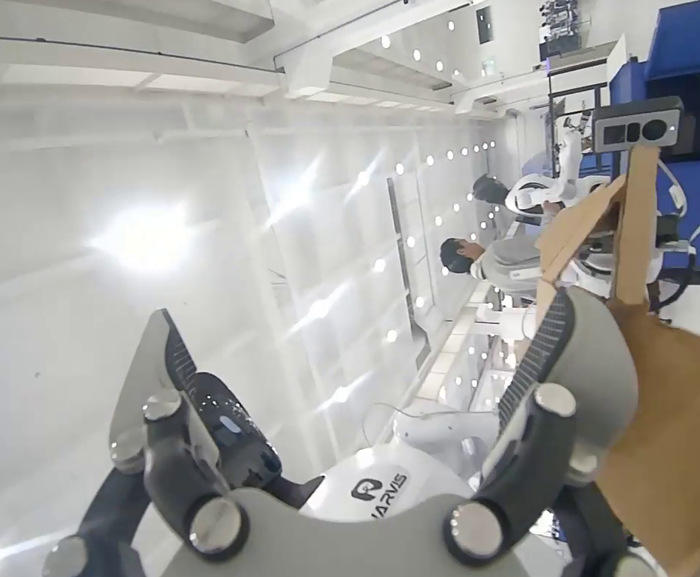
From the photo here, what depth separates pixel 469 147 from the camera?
7.047m

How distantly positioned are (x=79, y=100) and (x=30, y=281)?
69.88 inches

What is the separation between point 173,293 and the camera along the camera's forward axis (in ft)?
11.870

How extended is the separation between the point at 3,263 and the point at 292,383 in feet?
10.285

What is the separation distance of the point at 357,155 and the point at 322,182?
2.988 ft

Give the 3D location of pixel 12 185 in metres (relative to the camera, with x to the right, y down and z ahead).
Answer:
(-2.860, -0.881, 2.776)

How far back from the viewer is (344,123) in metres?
5.391

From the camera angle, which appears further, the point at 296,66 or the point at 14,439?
the point at 296,66

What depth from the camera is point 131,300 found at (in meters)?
3.353

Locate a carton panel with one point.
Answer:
(693, 416)

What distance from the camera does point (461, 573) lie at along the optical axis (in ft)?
0.173

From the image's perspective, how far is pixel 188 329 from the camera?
3.681 m

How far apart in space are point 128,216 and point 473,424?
3813mm

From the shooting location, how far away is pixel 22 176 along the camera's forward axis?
282.7cm

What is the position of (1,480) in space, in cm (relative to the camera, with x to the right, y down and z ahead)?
(-273.2, 151.7, 250.5)

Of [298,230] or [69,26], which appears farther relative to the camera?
[298,230]

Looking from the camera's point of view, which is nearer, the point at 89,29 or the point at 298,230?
the point at 89,29

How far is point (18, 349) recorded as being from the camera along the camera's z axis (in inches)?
106.30
